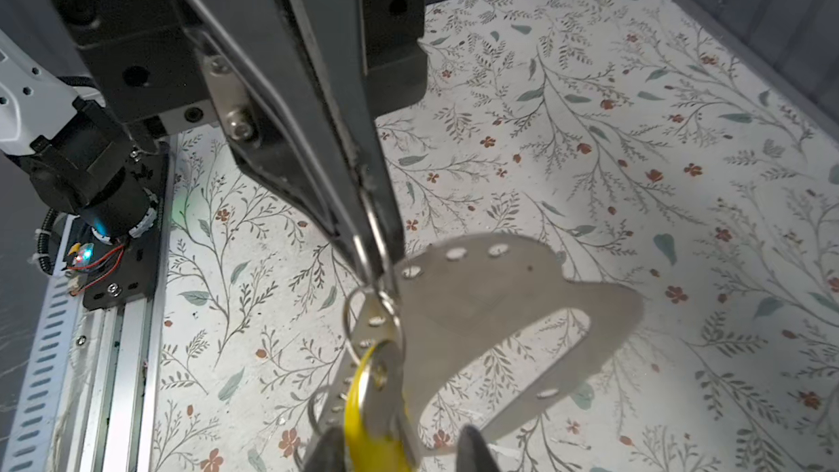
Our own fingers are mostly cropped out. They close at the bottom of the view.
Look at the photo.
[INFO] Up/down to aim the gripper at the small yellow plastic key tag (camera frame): Down.
